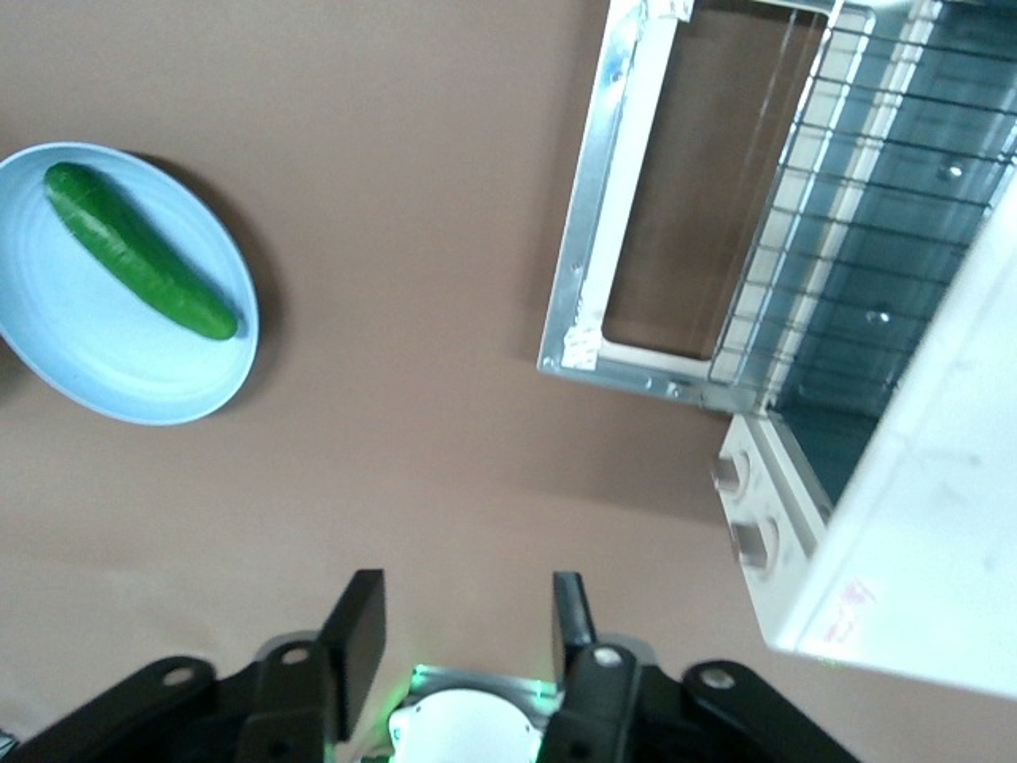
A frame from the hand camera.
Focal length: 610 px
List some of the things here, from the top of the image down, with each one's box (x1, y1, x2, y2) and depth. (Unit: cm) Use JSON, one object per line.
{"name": "white toaster oven", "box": [539, 0, 1017, 698], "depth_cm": 38.8}
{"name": "light blue plate", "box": [0, 143, 259, 424], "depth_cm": 50.9}
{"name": "green cucumber", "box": [44, 162, 238, 340], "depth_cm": 43.0}

